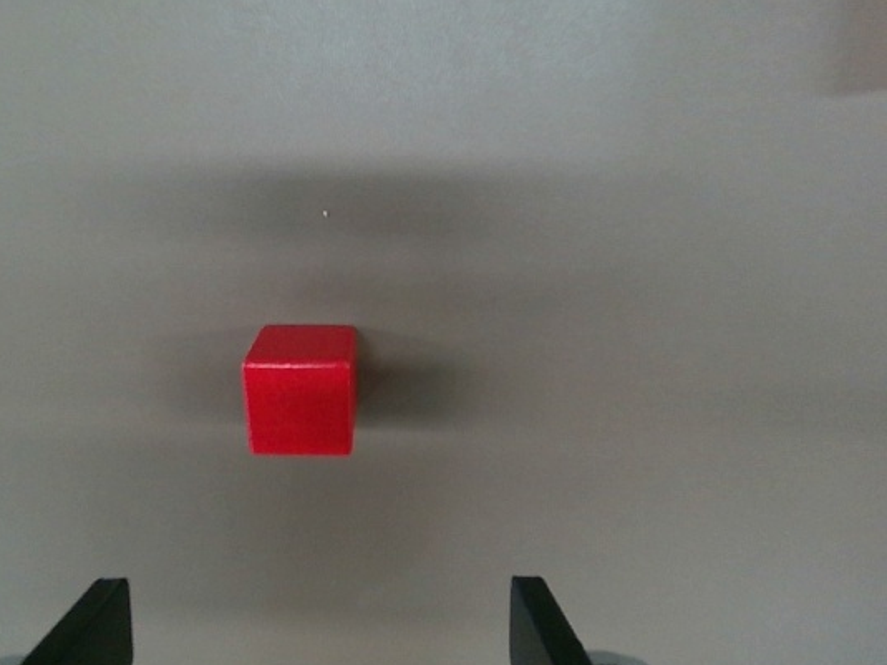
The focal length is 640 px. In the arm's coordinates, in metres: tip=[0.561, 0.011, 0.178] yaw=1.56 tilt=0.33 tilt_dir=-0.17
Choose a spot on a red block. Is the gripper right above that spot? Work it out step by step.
Red block: at (299, 367)
Spot straight below the gripper: (355, 357)
Offset right in the picture ≈ -0.025 m
Offset up in the picture ≈ 0.000 m
Picture right, in the arm's axes = (cos(yaw), sin(yaw)) = (cos(1.56), sin(1.56)) = (0.011, 1.000)
Picture up, in the arm's axes = (-sin(yaw), cos(yaw)) = (-1.000, 0.011)
Move = offset right * picture right + offset up * picture up = -0.025 * (0.011, 1.000) + 0.000 * (-1.000, 0.011) = (0.000, -0.025) m
Goal = tip + move = (0.561, 0.011) + (0.000, -0.025) = (0.561, -0.014) m
Length of the move = sqrt(0.000^2 + (-0.025)^2) = 0.025 m
Lined up (within 0.02 m)? 0.025 >= 0.02, so no
